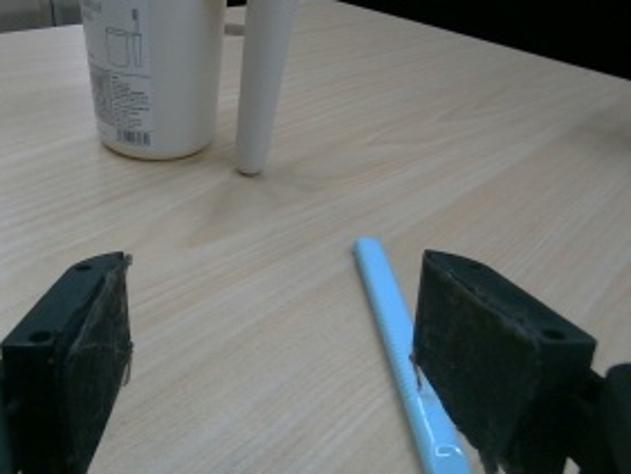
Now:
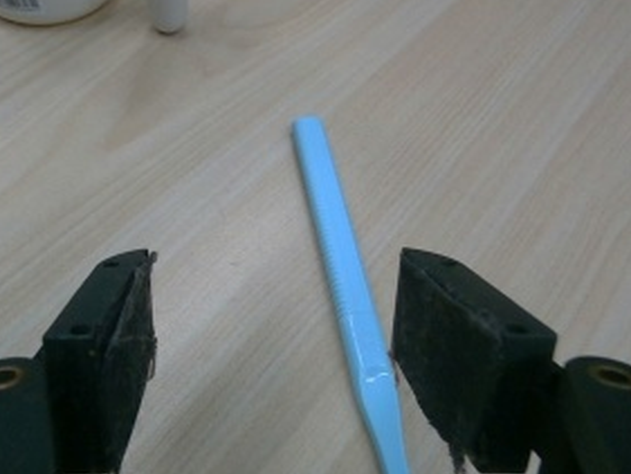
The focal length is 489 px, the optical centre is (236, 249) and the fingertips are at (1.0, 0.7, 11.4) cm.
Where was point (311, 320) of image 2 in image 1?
[375, 401]
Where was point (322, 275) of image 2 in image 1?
[385, 362]
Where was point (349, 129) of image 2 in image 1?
[404, 255]
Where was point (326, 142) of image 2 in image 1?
[386, 258]
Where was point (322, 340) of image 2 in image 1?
[388, 421]
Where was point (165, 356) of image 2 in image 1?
[226, 417]
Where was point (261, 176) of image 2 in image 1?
[326, 280]
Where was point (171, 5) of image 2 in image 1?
[254, 153]
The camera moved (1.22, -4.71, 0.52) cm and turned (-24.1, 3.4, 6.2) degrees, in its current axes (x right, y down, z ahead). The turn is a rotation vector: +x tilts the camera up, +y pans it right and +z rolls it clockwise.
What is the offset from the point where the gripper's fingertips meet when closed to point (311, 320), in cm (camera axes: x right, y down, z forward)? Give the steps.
In image 1: (375, 401)
Lens distortion: small
With the camera's turn undone = (375, 401) rotated by (24.1, -3.4, -6.2) degrees = (344, 177)
Parallax in y = 177 - 320 = -143 px
Pixels from centre = 177 - 249 = -72 px
Depth = (focal length * move down - pixels from centre * move ahead) / parallax = (489 * (-4.71) - (-72) * 0.52) / (-143) = (-2303.19 - (-37.44)) / (-143) = -2265.75 / (-143) = 15.8 cm
Right of the camera = (x - centre x) * depth / focal length = (311 - 236) * 15.8 / 489 = 2.4 cm
Down from the camera = (y - centre y) * depth / focal length = (320 - 249) * 15.8 / 489 = 2.3 cm
From the fingertips = (right, down, depth) - fingertips = (2.4, 2.3, 15.8) - (1.0, 0.7, 11.4) = (1.4, 1.6, 4.4) cm
Would closing now pinch that exact spot? no
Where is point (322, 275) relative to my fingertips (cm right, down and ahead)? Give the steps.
In image 1: (385, 362)
Lens distortion: small
With the camera's turn undone = (385, 362) rotated by (24.1, -3.4, -6.2) degrees = (353, 138)
Parallax in y = 138 - 275 = -137 px
Pixels from centre = 138 - 249 = -111 px
Depth = (focal length * move down - pixels from centre * move ahead) / parallax = (489 * (-4.71) - (-111) * 0.52) / (-137) = (-2303.19 - (-57.72)) / (-137) = -2245.47 / (-137) = 16.4 cm
Right of the camera = (x - centre x) * depth / focal length = (322 - 236) * 16.4 / 489 = 2.9 cm
Down from the camera = (y - centre y) * depth / focal length = (275 - 249) * 16.4 / 489 = 0.9 cm
From the fingertips = (right, down, depth) - fingertips = (2.9, 0.9, 16.4) - (1.0, 0.7, 11.4) = (1.9, 0.2, 5.0) cm
Would closing now pinch that exact spot? no
